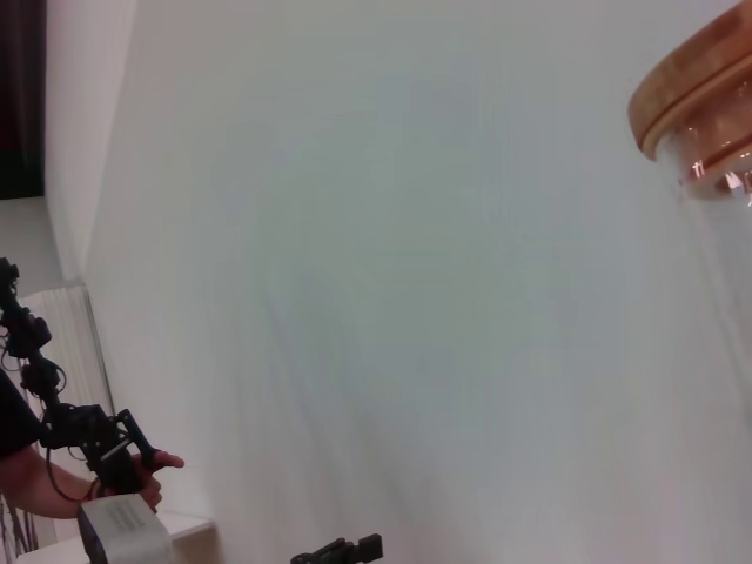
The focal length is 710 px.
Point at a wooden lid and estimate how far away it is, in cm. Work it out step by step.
Position in the image: (706, 65)
Edge pixels: (674, 51), (713, 94)
Apparent size = √((713 − 674)² + (94 − 51)²) = 58 px
Physical size ≈ 1.6 cm
Depth = focal length × physical size ÷ apparent size = 710 × 1.6 ÷ 58 = 19.6 cm
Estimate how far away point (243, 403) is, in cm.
134.1
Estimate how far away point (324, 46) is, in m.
0.857
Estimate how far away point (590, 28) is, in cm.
52.6
